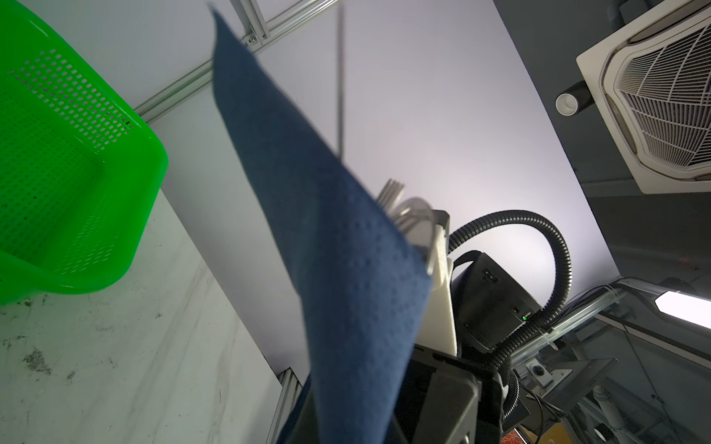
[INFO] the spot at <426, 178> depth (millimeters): 669
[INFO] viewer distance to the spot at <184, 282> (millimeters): 502
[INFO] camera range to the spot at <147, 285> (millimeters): 421
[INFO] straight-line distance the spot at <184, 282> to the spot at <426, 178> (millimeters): 602
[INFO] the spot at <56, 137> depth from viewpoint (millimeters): 402
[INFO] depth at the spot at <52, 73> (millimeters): 386
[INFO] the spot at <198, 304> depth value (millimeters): 506
